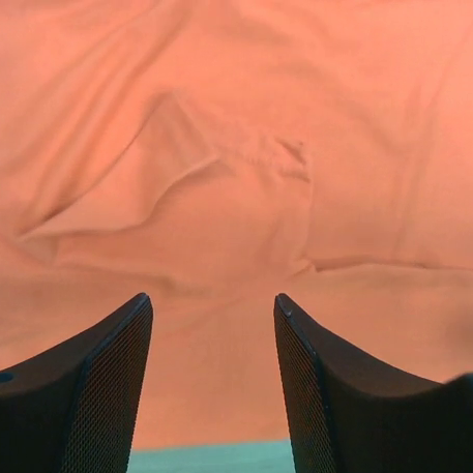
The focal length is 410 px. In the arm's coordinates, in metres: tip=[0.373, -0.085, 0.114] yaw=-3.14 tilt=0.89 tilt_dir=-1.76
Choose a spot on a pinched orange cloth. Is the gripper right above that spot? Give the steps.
Pinched orange cloth: pixel (209, 155)
Where the gripper would land: (179, 276)
Offset right in the image ~ 0.018 m
Offset up in the image ~ 0.073 m
Image right, in the arm's axes = (cos(yaw), sin(yaw)) = (cos(-3.14), sin(-3.14)) = (-1.000, -0.002)
Image up, in the arm's axes = (-sin(yaw), cos(yaw)) = (0.002, -1.000)
Move = offset right * image right + offset up * image up = 0.018 * (-1.000, -0.002) + 0.073 * (0.002, -1.000) = (-0.018, -0.073) m
Goal = tip + move = (0.373, -0.085) + (-0.018, -0.073) = (0.355, -0.158) m
Distance to move = sqrt((-0.018)**2 + (-0.073)**2) = 0.075 m
Lined up (within 0.02 m)? 0.075 >= 0.02, so no
